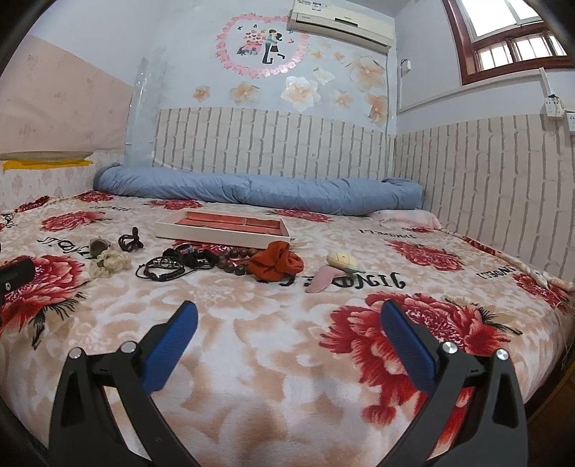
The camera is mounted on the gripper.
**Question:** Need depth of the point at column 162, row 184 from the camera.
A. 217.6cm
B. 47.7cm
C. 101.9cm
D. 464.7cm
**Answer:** C.

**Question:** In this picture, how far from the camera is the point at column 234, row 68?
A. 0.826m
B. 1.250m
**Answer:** B.

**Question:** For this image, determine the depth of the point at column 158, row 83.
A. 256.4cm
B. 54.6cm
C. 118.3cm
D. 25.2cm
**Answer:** C.

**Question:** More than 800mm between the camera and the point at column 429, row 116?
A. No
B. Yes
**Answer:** B.

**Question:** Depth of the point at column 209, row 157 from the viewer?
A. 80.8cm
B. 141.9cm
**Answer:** B.

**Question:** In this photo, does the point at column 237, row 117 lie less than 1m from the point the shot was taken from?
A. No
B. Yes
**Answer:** A.

